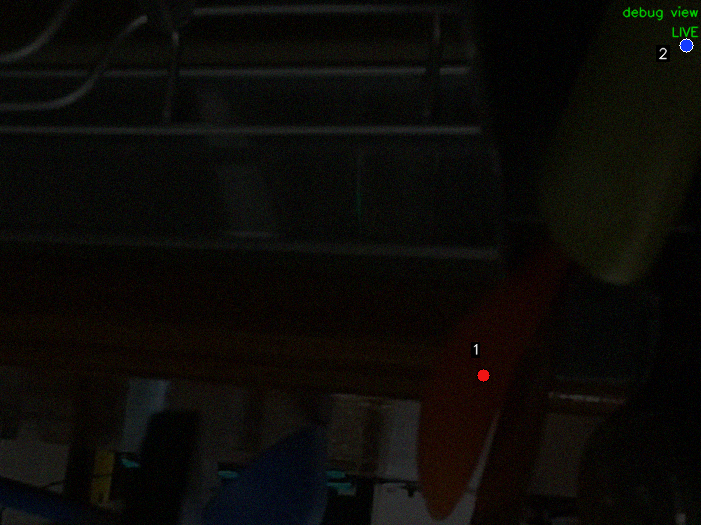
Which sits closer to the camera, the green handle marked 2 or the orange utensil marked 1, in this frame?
green handle
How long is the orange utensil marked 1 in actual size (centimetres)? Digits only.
5.3
